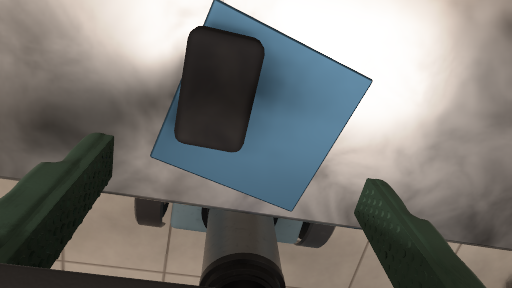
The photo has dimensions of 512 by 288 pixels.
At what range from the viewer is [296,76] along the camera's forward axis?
252 mm

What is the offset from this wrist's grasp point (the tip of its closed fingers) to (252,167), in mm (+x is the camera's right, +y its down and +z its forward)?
(3, 5, 128)

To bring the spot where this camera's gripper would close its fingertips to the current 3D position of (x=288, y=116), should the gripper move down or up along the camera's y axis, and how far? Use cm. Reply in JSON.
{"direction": "up", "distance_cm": 3.6}

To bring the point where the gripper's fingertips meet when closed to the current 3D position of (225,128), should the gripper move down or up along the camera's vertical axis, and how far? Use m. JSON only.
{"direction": "up", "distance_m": 0.025}

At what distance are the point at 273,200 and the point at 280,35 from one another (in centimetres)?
13.6

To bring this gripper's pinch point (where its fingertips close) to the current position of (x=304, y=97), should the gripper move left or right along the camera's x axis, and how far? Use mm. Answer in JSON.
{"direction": "right", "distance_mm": 42}

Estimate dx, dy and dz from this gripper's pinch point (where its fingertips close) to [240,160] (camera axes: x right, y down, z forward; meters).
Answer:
(-0.007, -0.001, 0.125)

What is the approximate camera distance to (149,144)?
27.1cm

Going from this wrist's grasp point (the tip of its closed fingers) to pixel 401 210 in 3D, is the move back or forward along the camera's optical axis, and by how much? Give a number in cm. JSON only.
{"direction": "back", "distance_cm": 2.0}

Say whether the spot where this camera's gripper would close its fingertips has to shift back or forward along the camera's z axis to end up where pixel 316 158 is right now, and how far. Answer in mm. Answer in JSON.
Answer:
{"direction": "forward", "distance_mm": 128}

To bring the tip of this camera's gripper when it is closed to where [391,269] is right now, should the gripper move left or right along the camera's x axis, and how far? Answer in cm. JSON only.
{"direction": "right", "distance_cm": 5.5}

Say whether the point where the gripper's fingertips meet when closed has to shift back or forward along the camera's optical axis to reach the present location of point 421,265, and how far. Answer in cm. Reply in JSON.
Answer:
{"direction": "back", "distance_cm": 4.3}

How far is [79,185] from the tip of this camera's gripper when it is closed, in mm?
66

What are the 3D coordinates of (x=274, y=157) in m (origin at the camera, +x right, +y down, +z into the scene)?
(0.015, 0.011, 0.277)

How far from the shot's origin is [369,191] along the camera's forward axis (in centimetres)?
14.9

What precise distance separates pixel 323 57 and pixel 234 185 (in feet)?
0.406

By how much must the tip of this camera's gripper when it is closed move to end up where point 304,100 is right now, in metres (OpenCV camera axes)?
(0.043, -0.048, 0.107)

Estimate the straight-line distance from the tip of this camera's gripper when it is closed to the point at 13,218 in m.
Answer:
0.086

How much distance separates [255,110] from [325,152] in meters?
0.068

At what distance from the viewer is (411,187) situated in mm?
301
